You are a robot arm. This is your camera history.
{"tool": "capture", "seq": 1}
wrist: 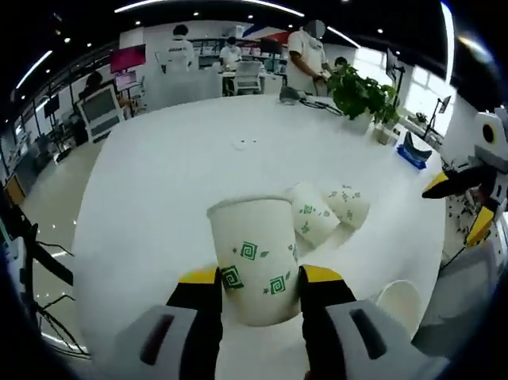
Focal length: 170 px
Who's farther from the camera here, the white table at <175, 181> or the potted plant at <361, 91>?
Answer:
The potted plant
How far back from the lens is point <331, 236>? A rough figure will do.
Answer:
25 cm
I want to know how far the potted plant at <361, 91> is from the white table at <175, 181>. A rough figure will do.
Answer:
72 cm
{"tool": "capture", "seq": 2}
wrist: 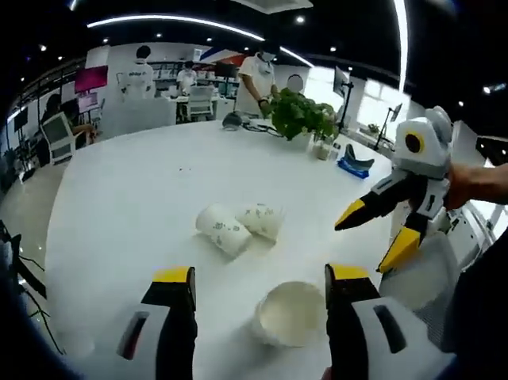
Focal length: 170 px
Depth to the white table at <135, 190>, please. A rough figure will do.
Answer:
36 cm
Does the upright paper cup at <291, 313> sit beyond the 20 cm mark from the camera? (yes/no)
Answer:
No
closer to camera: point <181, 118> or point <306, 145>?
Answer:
Point <306, 145>
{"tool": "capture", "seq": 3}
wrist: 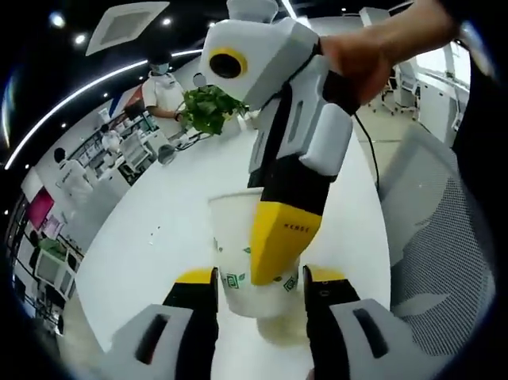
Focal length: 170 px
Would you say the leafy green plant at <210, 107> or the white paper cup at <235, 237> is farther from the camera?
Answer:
The leafy green plant
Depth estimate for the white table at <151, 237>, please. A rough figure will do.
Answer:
43 cm
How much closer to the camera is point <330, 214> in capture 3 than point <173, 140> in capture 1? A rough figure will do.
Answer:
13 cm
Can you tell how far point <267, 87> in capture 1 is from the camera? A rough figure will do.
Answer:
264 cm
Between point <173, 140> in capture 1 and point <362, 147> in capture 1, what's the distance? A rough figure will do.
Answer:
65 cm
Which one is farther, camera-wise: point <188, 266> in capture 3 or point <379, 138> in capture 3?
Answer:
Point <379, 138> in capture 3
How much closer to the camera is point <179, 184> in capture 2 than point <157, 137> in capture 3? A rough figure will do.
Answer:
221 cm
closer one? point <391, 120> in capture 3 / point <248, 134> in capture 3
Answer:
Point <248, 134> in capture 3
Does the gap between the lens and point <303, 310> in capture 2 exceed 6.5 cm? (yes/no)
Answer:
Yes
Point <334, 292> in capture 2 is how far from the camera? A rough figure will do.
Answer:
7 cm
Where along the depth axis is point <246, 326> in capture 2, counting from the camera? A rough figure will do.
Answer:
18 cm
